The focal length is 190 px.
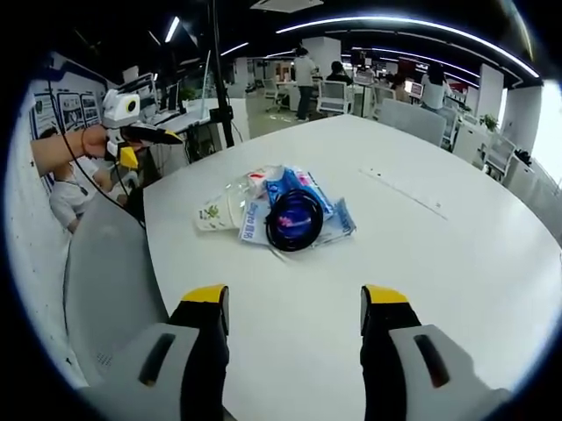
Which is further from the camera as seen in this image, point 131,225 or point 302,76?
point 302,76

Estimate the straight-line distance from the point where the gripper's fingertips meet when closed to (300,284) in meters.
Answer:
0.15

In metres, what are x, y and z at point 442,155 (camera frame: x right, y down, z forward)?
(0.700, -0.230, 0.616)

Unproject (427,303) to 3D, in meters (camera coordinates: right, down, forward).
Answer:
(0.222, 0.158, 0.207)

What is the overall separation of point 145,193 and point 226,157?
1.055ft

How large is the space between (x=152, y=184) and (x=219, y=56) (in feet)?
1.83

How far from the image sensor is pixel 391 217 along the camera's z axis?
359mm

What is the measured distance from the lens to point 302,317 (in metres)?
0.22

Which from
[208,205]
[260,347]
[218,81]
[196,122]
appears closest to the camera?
[260,347]

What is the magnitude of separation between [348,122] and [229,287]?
0.96 meters

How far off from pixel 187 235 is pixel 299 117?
388.8cm

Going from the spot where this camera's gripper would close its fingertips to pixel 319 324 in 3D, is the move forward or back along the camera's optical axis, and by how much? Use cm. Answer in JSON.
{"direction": "forward", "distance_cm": 8.6}

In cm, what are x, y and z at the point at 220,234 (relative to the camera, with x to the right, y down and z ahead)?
(-13.8, 5.8, 34.9)

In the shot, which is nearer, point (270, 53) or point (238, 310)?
point (238, 310)

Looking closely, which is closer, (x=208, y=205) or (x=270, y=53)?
(x=208, y=205)

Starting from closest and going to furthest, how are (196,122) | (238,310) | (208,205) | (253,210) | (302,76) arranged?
(238,310) < (208,205) < (253,210) < (196,122) < (302,76)

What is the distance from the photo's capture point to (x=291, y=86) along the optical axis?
3805 millimetres

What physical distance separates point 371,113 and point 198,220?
4.04m

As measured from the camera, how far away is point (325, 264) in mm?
289

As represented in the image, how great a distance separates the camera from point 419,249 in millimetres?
288

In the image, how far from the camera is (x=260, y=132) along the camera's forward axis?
3103mm

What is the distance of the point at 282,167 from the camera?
425mm

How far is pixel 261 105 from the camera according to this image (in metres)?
4.34

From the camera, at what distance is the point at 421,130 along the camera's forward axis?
0.81 m

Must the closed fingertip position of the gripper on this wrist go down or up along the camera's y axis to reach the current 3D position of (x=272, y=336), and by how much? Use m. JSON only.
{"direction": "down", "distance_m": 0.121}

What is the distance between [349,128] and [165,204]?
831mm

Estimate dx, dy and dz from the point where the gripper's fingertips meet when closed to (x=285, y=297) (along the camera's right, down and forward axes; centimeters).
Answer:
(-1.7, 8.0, 12.1)
